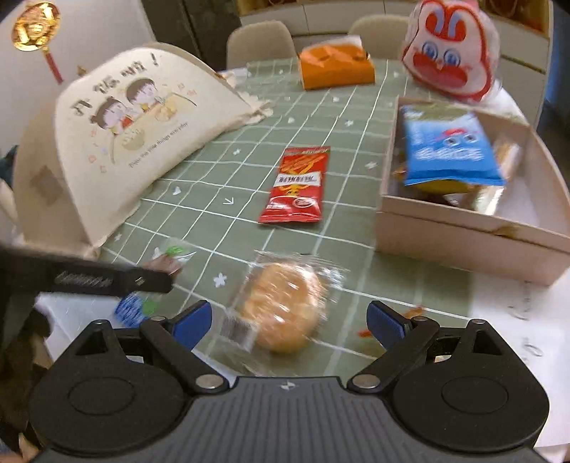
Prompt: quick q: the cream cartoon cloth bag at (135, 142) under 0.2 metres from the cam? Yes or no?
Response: No.

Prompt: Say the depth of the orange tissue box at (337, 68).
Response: Close to 0.446 metres.

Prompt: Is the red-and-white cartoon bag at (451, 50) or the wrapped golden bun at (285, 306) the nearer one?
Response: The wrapped golden bun is nearer the lens.

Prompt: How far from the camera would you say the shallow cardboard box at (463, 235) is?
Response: 0.172 metres or so.

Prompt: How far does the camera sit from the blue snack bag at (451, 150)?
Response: It's 0.198 metres away.

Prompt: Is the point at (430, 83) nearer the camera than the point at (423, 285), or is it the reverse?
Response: It's the point at (423, 285).

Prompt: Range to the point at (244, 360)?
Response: 0.194 metres from the camera.

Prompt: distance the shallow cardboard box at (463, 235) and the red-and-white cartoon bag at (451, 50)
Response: That's roughly 0.410 metres.

